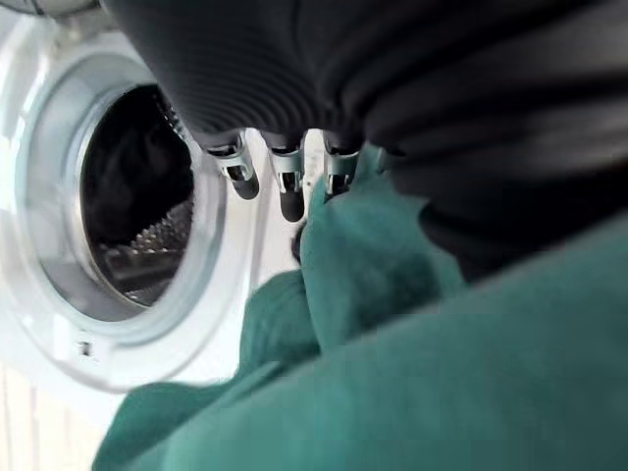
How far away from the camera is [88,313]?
0.386 metres

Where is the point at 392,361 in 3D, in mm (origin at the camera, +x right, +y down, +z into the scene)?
(14, 21, 61)

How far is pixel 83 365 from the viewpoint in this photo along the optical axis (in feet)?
1.279

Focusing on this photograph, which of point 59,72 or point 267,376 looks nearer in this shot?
point 267,376

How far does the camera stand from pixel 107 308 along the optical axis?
38.3 cm

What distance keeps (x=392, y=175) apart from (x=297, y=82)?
1.07 inches

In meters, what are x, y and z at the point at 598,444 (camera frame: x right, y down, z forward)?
(0.040, 0.027, 0.043)

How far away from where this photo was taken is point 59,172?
1.361 feet

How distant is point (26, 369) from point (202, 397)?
0.528 metres

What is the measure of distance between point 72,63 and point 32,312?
0.317 meters

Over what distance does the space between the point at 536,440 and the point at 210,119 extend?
3.64 inches

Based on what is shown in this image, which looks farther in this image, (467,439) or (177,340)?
(177,340)

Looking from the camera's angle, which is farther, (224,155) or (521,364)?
(224,155)

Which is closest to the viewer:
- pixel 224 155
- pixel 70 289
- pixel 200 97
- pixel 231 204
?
pixel 200 97

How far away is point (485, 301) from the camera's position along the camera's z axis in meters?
0.061

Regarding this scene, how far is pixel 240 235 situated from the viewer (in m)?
0.278

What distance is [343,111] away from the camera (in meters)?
0.062

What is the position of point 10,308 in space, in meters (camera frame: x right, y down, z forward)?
(-0.426, 0.075, 0.418)

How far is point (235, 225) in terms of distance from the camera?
0.278m

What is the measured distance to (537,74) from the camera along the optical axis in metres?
0.040

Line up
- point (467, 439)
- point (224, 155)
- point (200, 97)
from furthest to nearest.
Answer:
1. point (224, 155)
2. point (200, 97)
3. point (467, 439)

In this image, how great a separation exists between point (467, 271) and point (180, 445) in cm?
7.3

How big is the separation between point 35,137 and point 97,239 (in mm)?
146
